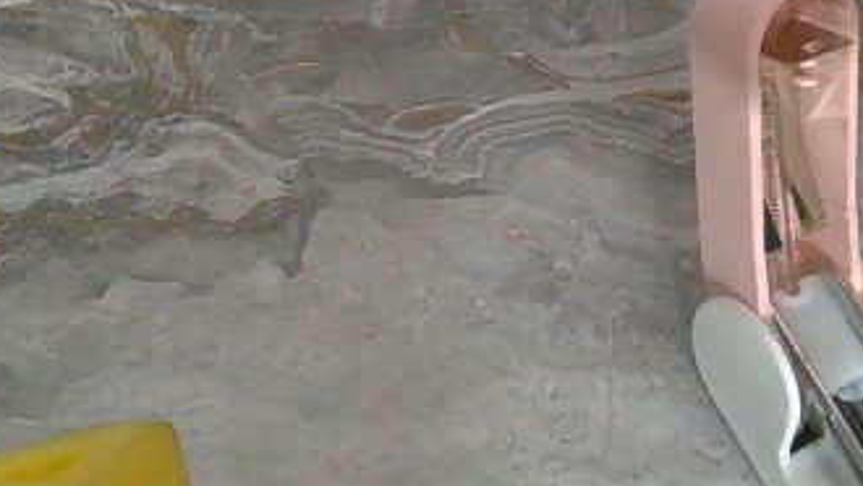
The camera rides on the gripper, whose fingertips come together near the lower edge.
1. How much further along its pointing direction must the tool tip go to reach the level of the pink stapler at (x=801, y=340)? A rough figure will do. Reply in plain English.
The approach-axis offset between the TCP and the pink stapler at (x=801, y=340) is 0.07 meters.
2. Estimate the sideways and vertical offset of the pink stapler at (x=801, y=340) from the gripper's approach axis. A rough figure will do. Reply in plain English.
The alignment correction needed for the pink stapler at (x=801, y=340) in the gripper's frame is 0.04 meters to the right and 0.04 meters down.
